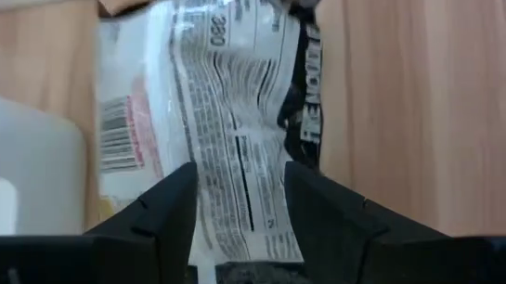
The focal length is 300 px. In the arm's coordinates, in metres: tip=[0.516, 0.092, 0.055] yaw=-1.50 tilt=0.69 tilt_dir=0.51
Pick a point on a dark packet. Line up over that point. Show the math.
Dark packet: pixel (223, 101)
Spot straight below the gripper: (242, 177)
Offset right in the picture ≈ -0.005 m
Offset up in the picture ≈ 0.027 m
Picture right, in the arm's axes = (cos(yaw), sin(yaw)) = (cos(-1.50), sin(-1.50)) = (0.071, -0.997)
Picture up, in the arm's axes = (-sin(yaw), cos(yaw)) = (0.997, 0.071)
Move = offset right × picture right + offset up × picture up = -0.005 × (0.071, -0.997) + 0.027 × (0.997, 0.071) = (0.027, 0.007) m
New position = tip + move = (0.516, 0.092) + (0.027, 0.007) = (0.543, 0.099) m
Distance to move = √(0.027² + 0.007²) = 0.028 m
Already lined up (within 0.02 m)? 0.028 ≥ 0.02, so no
